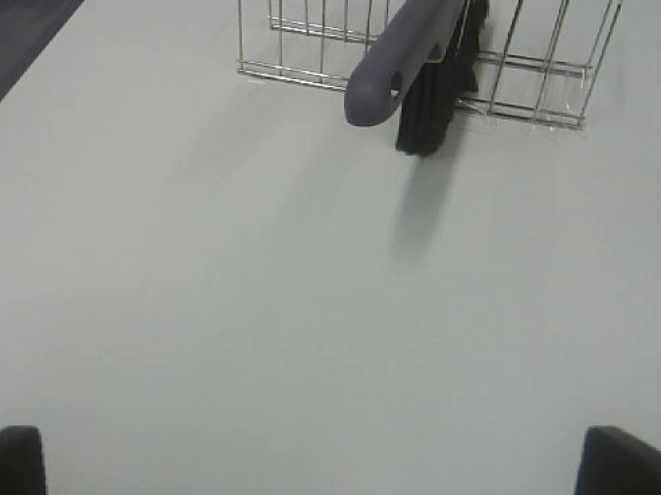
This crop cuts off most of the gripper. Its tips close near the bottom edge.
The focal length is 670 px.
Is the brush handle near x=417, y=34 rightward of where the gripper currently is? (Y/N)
Y
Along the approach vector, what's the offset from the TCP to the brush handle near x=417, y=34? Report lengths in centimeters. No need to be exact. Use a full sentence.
The forward distance from the fingertips along the gripper's pointing direction to the brush handle near x=417, y=34 is 33 centimeters.
